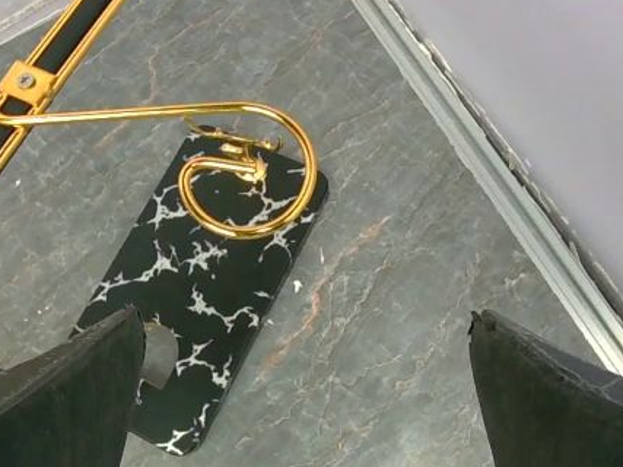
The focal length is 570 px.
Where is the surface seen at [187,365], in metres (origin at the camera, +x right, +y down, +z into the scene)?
(-0.100, 0.106, 0.453)

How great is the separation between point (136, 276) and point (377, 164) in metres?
0.23

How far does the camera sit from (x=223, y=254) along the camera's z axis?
481mm

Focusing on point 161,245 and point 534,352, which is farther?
point 161,245

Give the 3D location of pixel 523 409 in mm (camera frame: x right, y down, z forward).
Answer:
(43, 35, 112)

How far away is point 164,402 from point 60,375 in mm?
369

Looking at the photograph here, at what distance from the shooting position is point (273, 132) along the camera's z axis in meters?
0.54

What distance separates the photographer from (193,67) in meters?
0.57

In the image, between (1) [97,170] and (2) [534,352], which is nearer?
(2) [534,352]

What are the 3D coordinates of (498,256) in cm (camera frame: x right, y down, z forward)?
(15.8, 2.0, 48.1)

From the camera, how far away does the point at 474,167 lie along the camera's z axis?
51.0 cm

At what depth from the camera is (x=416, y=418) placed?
1.450 ft

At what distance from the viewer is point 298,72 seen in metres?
0.56

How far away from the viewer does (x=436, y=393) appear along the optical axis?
0.45m

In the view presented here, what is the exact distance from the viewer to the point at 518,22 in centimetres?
43.9

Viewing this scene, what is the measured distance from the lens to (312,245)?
49.8 cm

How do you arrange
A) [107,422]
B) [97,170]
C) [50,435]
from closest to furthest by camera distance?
[50,435] → [107,422] → [97,170]

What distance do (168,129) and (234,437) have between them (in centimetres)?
29.0

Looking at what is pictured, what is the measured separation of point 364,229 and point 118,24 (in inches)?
13.27

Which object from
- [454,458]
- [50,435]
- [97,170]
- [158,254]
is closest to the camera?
[50,435]

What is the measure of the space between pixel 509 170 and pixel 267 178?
0.713 ft

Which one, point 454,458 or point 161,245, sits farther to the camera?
point 161,245

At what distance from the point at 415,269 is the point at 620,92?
0.20m
